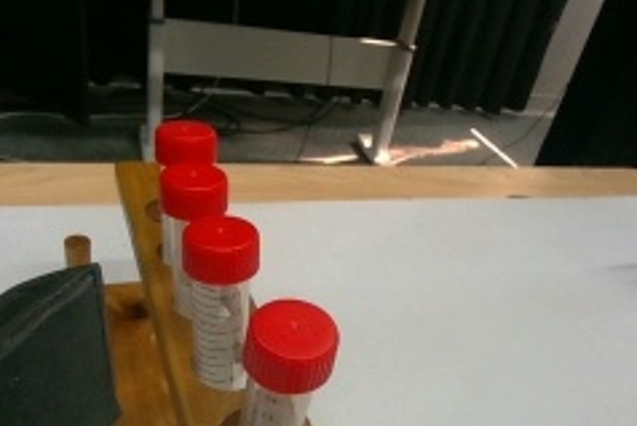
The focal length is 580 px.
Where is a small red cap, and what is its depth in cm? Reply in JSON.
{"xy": [191, 180], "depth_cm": 17.5}
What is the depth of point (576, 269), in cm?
44.8
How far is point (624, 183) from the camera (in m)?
0.671
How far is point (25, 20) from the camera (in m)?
1.492
